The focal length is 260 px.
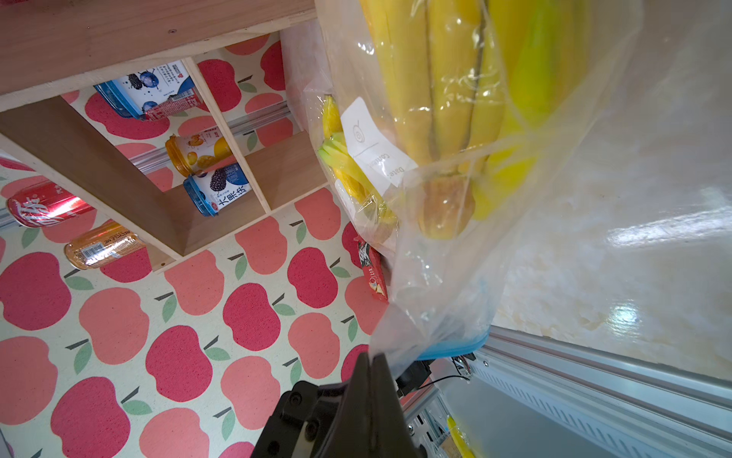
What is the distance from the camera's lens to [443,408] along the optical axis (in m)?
0.864

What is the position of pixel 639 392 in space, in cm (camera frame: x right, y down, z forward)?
(24.6, 14.5, 23.2)

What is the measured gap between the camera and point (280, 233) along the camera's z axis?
84.7cm

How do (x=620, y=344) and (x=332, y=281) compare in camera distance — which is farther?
(x=332, y=281)

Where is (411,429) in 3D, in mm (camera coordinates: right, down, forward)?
(200, 895, 1175)

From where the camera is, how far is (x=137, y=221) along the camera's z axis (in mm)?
487

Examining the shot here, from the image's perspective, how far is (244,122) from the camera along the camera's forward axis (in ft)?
2.820

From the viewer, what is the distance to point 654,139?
150mm

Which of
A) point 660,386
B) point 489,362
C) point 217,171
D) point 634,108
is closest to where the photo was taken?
point 634,108

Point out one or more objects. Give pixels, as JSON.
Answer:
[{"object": "matt paper label", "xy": [372, 147]}, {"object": "bag", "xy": [455, 277]}]

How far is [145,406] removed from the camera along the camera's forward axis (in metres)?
0.667

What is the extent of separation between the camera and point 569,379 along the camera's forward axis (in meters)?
0.299

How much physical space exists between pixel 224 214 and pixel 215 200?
0.328 feet

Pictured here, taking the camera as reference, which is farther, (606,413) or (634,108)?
(606,413)

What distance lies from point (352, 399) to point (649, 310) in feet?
0.824

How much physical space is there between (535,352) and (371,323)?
59.3cm

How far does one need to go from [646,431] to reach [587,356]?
0.070 meters

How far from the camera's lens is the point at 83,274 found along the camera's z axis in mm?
695
